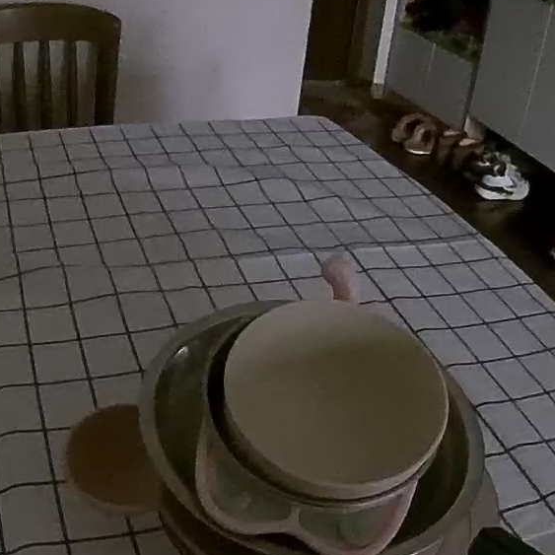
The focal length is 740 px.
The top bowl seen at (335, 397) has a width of 110 millimetres.
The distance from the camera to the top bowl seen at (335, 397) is 354 millimetres.
